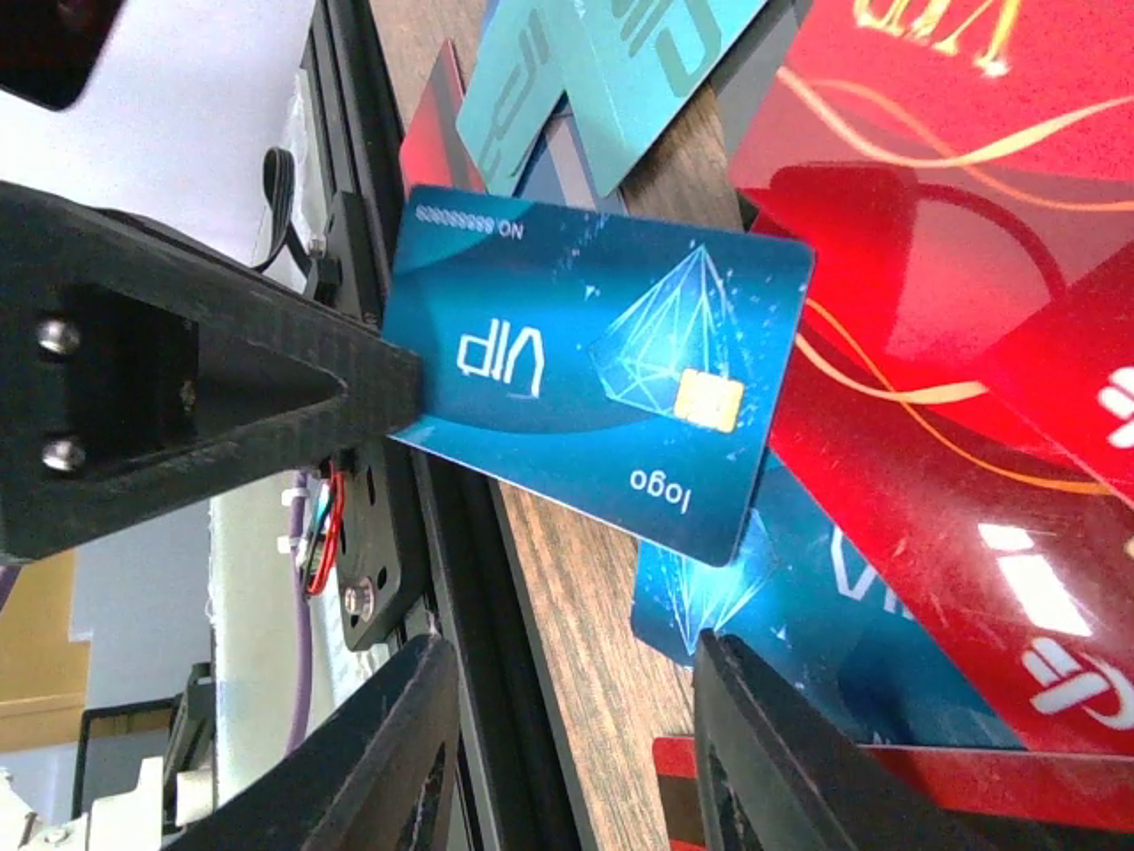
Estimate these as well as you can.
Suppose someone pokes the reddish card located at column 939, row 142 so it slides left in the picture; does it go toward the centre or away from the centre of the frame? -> Toward the centre.
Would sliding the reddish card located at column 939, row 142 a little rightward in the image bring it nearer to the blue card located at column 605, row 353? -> No.
